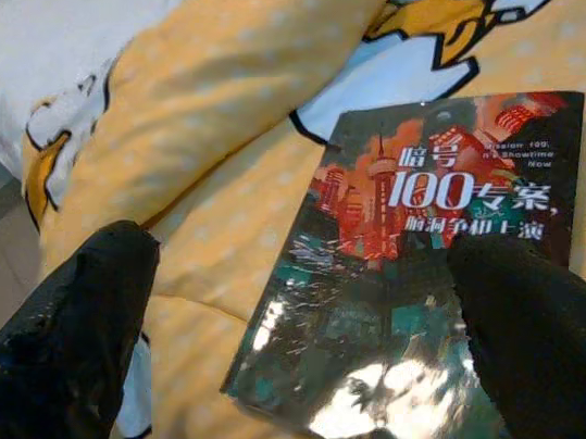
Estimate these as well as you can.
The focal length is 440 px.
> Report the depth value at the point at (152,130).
29.6 centimetres
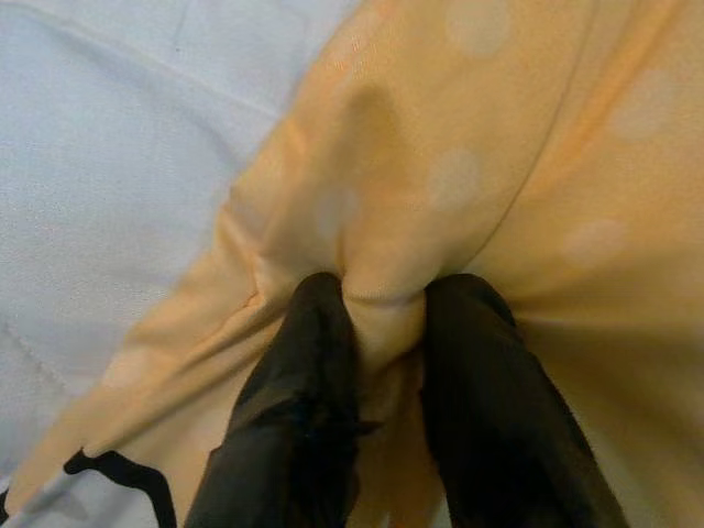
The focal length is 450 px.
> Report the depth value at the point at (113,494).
10.7 centimetres
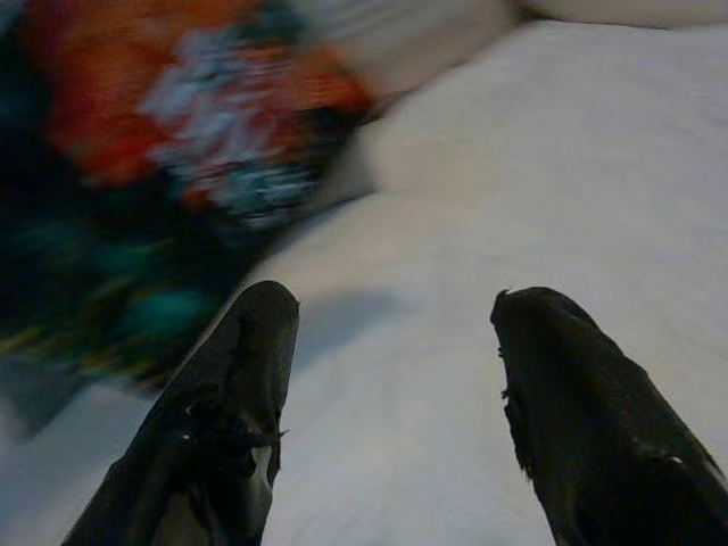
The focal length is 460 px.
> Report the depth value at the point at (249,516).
6.8 centimetres
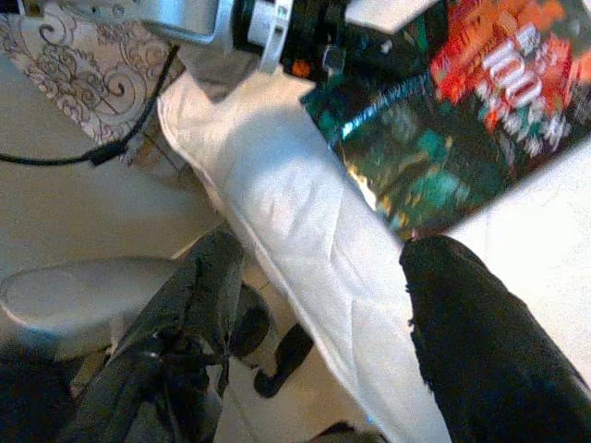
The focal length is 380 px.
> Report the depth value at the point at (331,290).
28.5 centimetres
